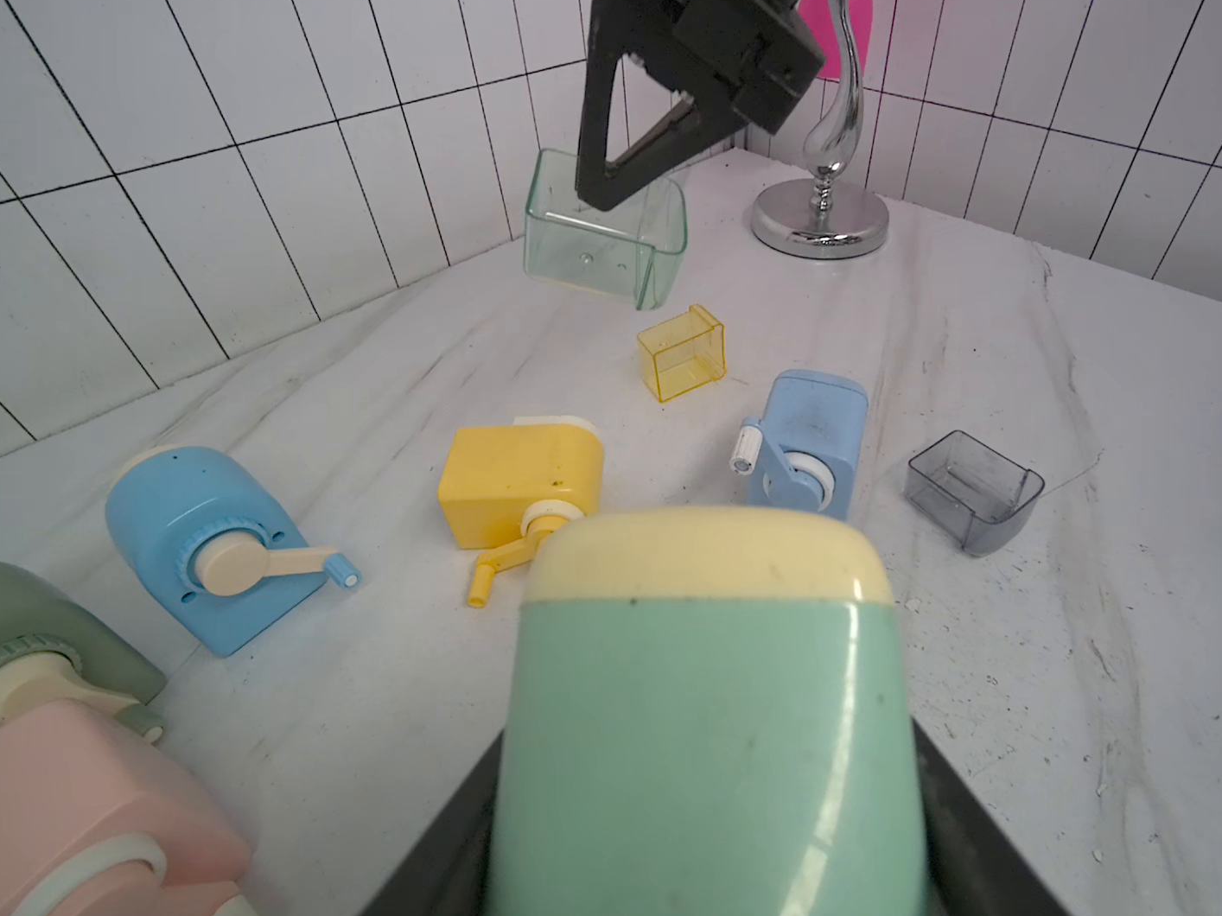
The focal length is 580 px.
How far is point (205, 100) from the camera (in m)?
0.429
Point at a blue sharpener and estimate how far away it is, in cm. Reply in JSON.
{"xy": [182, 500], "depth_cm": 25.4}
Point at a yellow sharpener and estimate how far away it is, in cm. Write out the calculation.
Location: (522, 475)
Edges: (449, 524), (601, 481)
Size in pixels = sqrt((601 - 449)^2 + (524 - 481)^2) = 158 px
Real size ≈ 8.5 cm
Depth = focal length * real size / size in pixels = 580 * 8.5 / 158 = 31.2 cm
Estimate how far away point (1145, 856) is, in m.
0.231
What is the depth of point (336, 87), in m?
0.485
